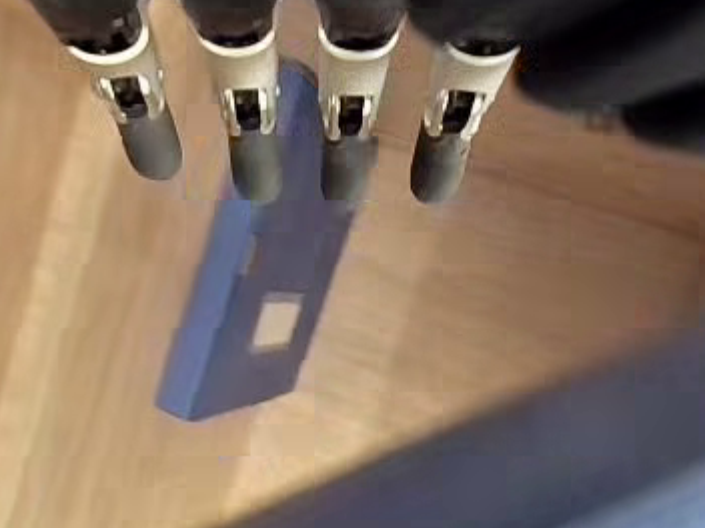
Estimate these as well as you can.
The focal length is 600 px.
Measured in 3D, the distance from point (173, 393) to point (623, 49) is 17.9 in.
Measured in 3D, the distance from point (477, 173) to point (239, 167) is 18.4 in.
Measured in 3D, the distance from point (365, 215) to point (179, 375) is 10.5 in.
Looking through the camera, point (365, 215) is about 25.2 in away.
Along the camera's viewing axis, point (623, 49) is 2.6 in out.
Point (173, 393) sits 18.5 in from the camera.
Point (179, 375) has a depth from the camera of 18.5 in.
